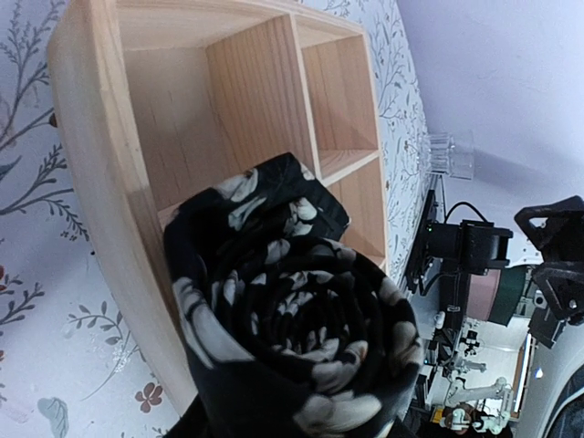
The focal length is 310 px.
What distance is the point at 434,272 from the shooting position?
1.931ft

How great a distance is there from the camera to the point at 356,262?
0.290ft

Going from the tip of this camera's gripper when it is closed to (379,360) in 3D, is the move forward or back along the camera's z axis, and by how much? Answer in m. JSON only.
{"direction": "back", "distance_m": 0.028}

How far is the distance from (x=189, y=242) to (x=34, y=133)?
0.250 ft

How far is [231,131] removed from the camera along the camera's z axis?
0.486 ft

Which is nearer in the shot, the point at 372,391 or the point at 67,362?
the point at 372,391

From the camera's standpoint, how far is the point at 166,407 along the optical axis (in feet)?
0.437

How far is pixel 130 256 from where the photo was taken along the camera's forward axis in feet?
0.255

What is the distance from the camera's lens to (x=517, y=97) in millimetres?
433

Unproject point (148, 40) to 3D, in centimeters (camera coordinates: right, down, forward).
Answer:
(-5.5, -6.8, 10.1)

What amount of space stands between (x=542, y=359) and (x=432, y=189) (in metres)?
3.977

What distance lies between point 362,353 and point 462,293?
0.852 metres

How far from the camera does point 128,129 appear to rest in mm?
63

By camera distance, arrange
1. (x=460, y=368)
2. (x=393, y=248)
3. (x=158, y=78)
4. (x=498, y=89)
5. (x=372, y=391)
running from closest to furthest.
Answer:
1. (x=372, y=391)
2. (x=158, y=78)
3. (x=393, y=248)
4. (x=498, y=89)
5. (x=460, y=368)

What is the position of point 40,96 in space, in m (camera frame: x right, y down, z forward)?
(-0.089, -0.043, 0.081)

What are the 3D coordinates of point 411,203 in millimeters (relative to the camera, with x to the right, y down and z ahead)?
(185, -16, 449)

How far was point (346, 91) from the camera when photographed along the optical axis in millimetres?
180

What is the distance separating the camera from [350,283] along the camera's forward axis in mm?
83

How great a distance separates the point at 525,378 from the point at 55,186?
4.372 meters

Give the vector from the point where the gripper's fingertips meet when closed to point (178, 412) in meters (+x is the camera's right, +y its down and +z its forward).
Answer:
(-0.059, 0.054, 0.042)

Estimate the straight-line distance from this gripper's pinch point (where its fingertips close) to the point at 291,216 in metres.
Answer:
0.052

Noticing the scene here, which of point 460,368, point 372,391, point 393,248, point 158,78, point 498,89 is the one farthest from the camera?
point 460,368

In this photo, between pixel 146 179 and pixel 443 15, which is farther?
pixel 443 15

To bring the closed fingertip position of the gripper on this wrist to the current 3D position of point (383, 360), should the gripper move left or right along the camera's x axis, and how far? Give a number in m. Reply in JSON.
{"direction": "right", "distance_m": 0.022}

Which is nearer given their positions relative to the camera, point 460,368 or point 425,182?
point 425,182

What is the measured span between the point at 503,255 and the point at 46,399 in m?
0.545

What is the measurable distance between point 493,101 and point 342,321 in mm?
586
